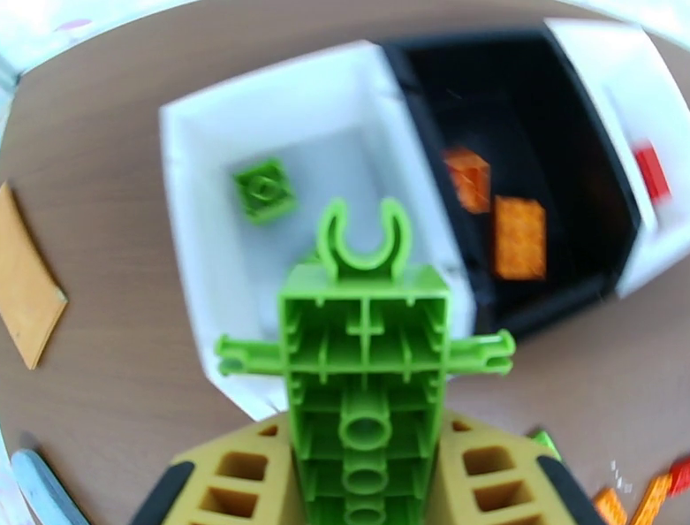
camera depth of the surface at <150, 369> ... 22.6 cm.
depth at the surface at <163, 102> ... 25.1 cm.
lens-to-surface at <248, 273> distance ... 22.8 cm.
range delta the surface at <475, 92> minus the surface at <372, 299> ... 16.1 cm.
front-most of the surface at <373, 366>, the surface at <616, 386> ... The surface at <373, 366>.
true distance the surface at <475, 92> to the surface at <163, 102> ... 24.1 cm.
